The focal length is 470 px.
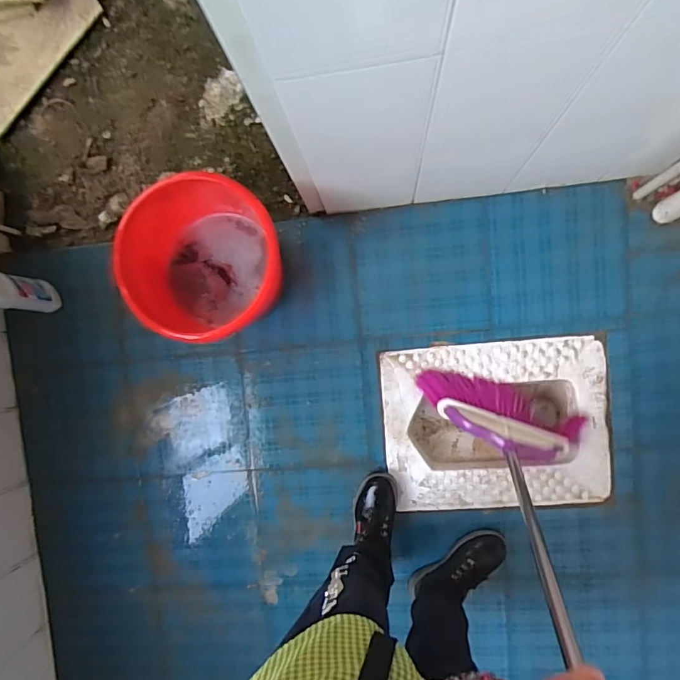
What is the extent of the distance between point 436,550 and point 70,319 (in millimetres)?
1086

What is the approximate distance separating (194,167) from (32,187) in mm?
484

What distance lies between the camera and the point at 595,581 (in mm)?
1022

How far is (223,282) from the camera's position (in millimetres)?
1027

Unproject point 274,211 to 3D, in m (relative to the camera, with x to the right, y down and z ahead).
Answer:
(-0.161, -0.308, 1.170)

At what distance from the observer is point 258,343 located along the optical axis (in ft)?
3.677

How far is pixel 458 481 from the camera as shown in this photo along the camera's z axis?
41.83 inches

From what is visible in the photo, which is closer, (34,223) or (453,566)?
(453,566)

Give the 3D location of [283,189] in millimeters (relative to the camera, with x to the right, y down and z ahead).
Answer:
(-137, -353, 1149)

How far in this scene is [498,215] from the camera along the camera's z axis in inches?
41.71

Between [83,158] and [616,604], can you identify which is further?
[83,158]

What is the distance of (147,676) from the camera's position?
112.8 centimetres

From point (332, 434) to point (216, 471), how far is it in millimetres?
300

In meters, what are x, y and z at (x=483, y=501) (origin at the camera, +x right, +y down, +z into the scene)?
(0.332, 0.380, 1.058)

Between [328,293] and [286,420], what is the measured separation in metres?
0.320

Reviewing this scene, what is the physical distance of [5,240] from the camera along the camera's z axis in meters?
1.245

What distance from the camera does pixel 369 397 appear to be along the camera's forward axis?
1089 millimetres

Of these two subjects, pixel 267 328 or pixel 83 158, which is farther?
pixel 83 158

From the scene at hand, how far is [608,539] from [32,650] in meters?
1.426

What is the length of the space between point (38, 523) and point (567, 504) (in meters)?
1.321

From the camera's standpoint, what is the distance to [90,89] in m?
1.239
